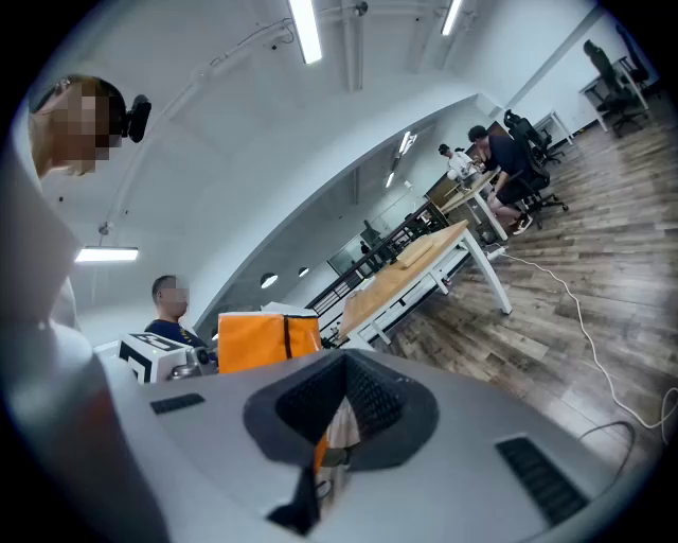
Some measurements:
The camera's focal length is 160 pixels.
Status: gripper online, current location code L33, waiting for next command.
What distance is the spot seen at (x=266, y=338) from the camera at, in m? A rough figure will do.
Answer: 0.1 m.
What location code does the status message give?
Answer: The location code is L33.
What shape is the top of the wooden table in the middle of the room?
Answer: A long rectangle
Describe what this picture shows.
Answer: A tilted wide-angle view from a grey gripper shows a white-walled office with wooden tables, a wood-look floor, an orange object nearby and several people around the room.
